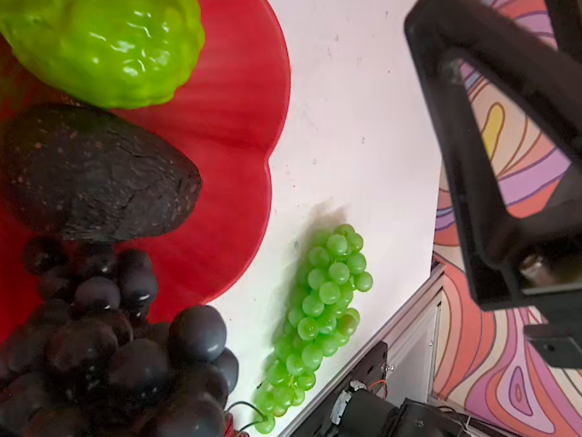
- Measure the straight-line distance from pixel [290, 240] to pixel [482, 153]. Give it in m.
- 0.270 m
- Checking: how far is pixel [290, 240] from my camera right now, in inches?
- 14.8 in
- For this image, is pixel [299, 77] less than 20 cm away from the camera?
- no
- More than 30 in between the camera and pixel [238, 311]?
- no
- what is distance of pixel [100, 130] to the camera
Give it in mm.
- 180 mm
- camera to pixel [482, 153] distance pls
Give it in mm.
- 111 mm
